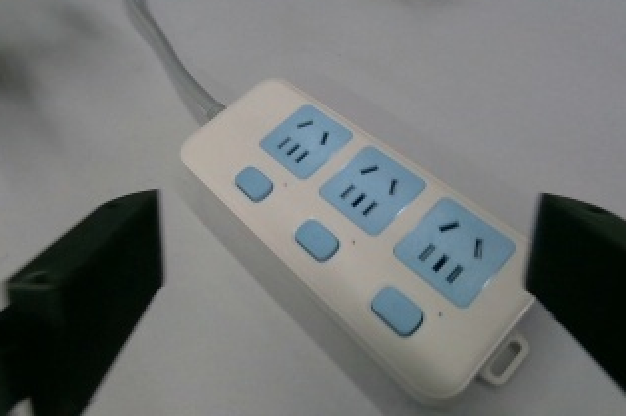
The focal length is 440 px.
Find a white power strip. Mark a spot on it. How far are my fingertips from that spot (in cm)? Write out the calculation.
Where the fingertips would meet: pixel (334, 202), depth ≈ 11.2 cm
White power strip: pixel (405, 259), depth ≈ 16.7 cm
Forward = object depth - fingertip depth = 16.7 - 11.2 = 5.5 cm
Right of the fingertips ≈ 3.2 cm
Down from the fingertips ≈ 2.5 cm
Distance = √(forward² + right² + down²) = √(5.5² + 3.2² + 2.5²) = 6.8 cm
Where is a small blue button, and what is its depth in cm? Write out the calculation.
Pixel: (393, 307)
Edges: (378, 292), (415, 329)
Size in the image = √((415 - 378)² + (329 - 292)²) = 52 px
True size ≈ 1.8 cm
Depth = focal length × true size / size in the image = 440 × 1.8 / 52 = 15.2 cm
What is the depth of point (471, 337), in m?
0.148
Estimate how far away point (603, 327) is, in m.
0.075
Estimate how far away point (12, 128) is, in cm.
30.4
